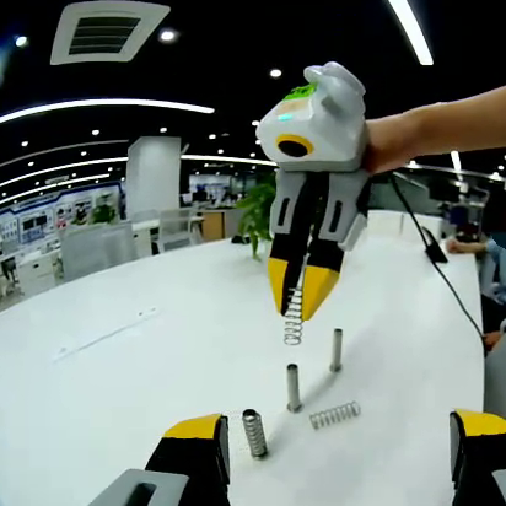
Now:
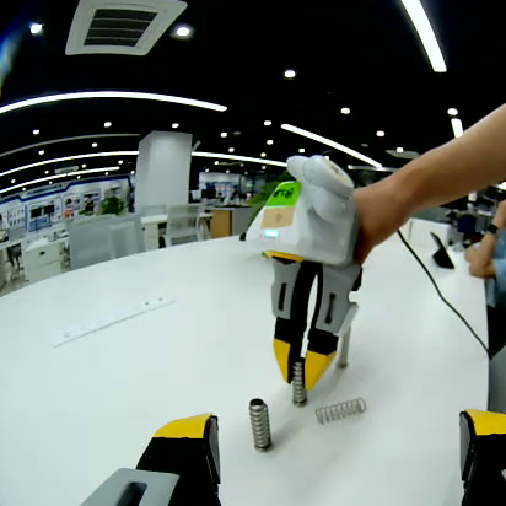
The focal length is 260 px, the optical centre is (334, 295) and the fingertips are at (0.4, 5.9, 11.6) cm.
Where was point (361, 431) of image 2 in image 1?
[356, 435]
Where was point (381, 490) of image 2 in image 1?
[376, 493]
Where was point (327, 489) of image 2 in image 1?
[323, 494]
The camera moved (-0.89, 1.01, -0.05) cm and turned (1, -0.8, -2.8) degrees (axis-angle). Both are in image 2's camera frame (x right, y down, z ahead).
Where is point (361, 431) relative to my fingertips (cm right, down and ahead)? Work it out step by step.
Same point in image 1: (356, 435)
Lens distortion: significant, but it mostly cancels in the depth
Corrected for the turn = (356, 435) rotated by (-1, 0.8, 2.8) degrees = (353, 442)
Disparity in y = 442 - 431 = 11 px
Pixels from centre = 442 - 295 = 147 px
Depth = (focal length × move down - pixels from centre × move ahead) / disparity = (260 × 1.01 - 147 × (-0.05)) / 11 = (262.6 - (-7.35)) / 11 = 269.95 / 11 = 24.5 cm
Right of the camera ≈ 2.8 cm
Down from the camera ≈ 14.3 cm
Offset = (right, down, depth) - fingertips = (2.8, 14.3, 24.5) - (0.4, 5.9, 11.6) = (2.4, 8.4, 12.9) cm
Would closing now pinch that exact spot? no
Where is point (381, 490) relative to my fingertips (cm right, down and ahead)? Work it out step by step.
Same point in image 1: (376, 493)
Lens distortion: too large to triangulate
Depth ≈ 17.0 cm
Right of the camera ≈ 3.9 cm
Down from the camera ≈ 16.3 cm
Offset = (right, down, depth) - fingertips = (3.9, 16.3, 17.0) - (0.4, 5.9, 11.6) = (3.5, 10.4, 5.4) cm
Would closing now pinch that exact spot? no
